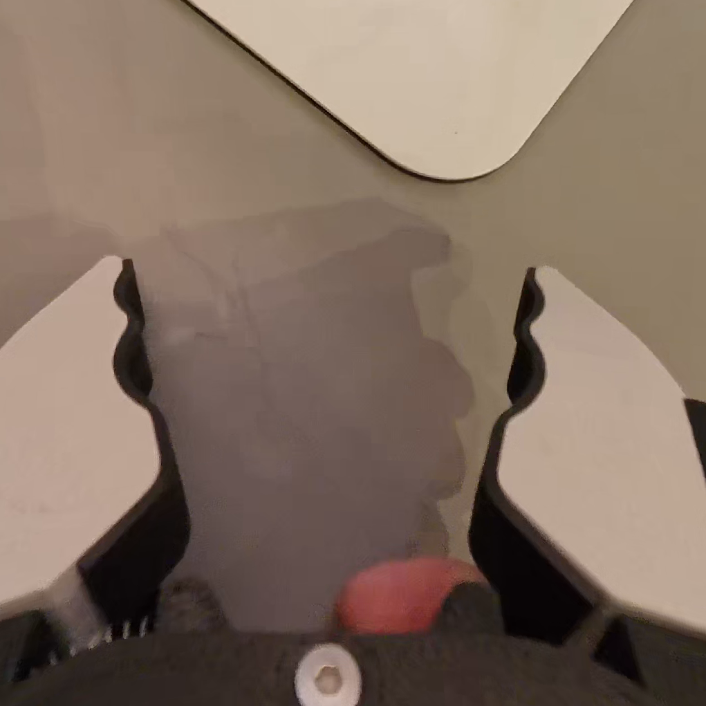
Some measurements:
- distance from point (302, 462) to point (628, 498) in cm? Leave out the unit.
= 8.4
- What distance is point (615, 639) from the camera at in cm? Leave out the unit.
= 6.6
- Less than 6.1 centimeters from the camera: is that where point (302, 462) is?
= Nope
